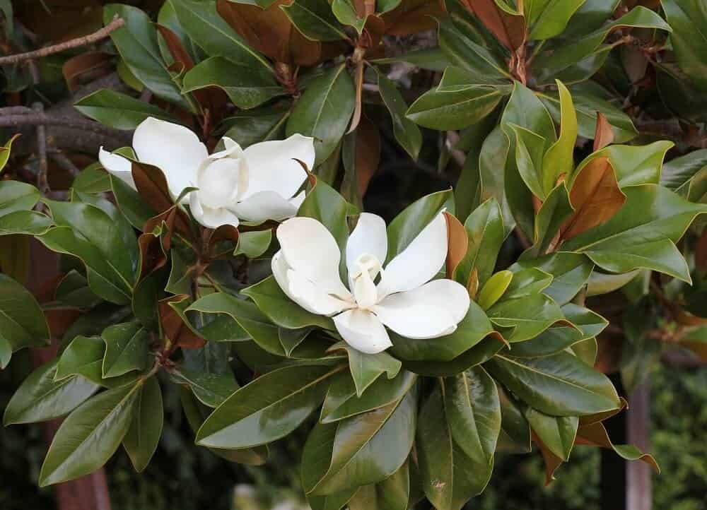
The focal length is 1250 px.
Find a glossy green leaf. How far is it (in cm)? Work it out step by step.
Pixel: (266, 407)
Edge pixels: (199, 443), (341, 369)
Apparent size = √((341 - 199)² + (443 - 369)²) = 160 px
Physical size ≈ 16.6 cm
Depth = focal length · physical size / apparent size = 1250 · 16.6 / 160 = 129.7 cm
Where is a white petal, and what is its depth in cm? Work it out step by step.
Pixel: (425, 309)
Edge pixels: (379, 318), (469, 301)
Apparent size = √((469 - 379)² + (318 - 301)²) = 92 px
Physical size ≈ 9.2 cm
Depth = focal length · physical size / apparent size = 1250 · 9.2 / 92 = 125.0 cm
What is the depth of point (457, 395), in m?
1.314
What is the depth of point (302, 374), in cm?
132.6
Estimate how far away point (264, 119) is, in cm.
153.0
